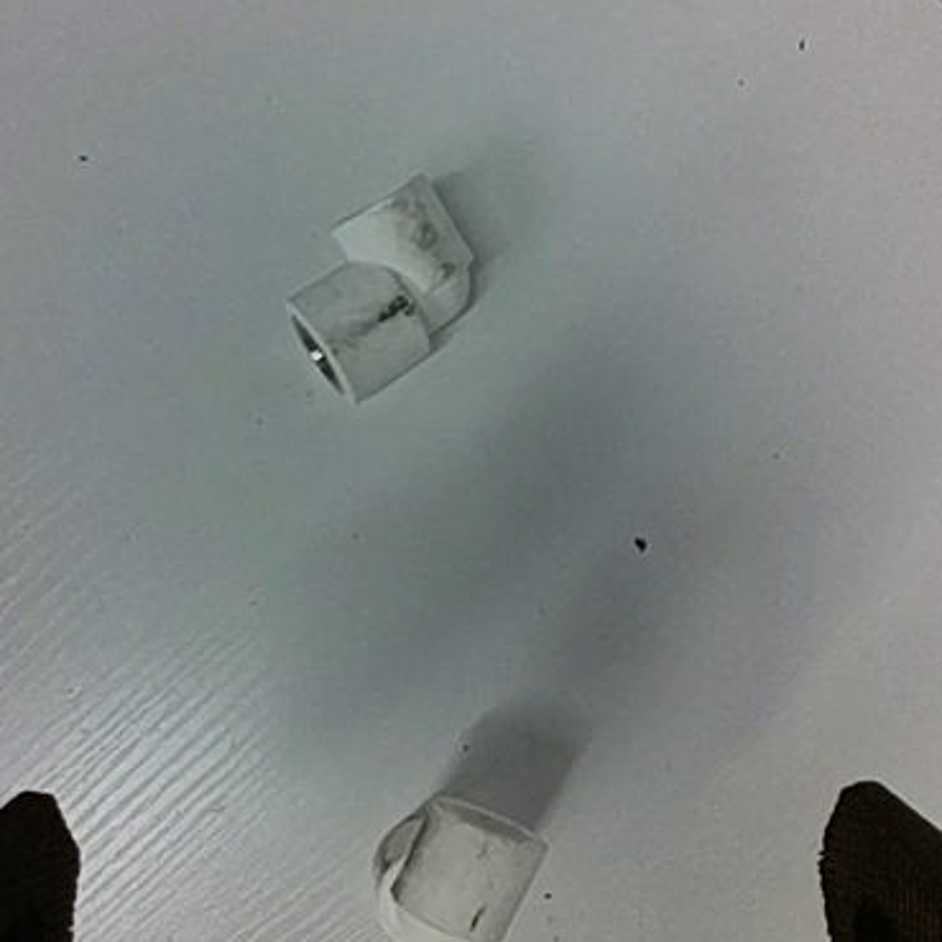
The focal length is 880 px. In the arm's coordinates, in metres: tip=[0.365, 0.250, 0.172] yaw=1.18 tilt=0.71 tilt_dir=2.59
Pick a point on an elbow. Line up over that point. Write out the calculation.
Elbow: pixel (384, 294)
Where the gripper would land: (380, 701)
Error right in the picture ≈ -0.003 m
Error up in the picture ≈ 0.117 m
Picture right, in the arm's axes = (cos(yaw), sin(yaw)) = (cos(1.18), sin(1.18)) = (0.381, 0.925)
Picture up, in the arm's axes = (-sin(yaw), cos(yaw)) = (-0.925, 0.381)
Move = error right × picture right + error up × picture up = -0.003 × (0.381, 0.925) + 0.117 × (-0.925, 0.381) = (-0.109, 0.042) m
New position = tip + move = (0.365, 0.250) + (-0.109, 0.042) = (0.256, 0.292) m
Length of the move = √((-0.109)² + 0.042²) = 0.117 m
Lined up before the move (within 0.02 m)? 0.117 ≥ 0.02, so no
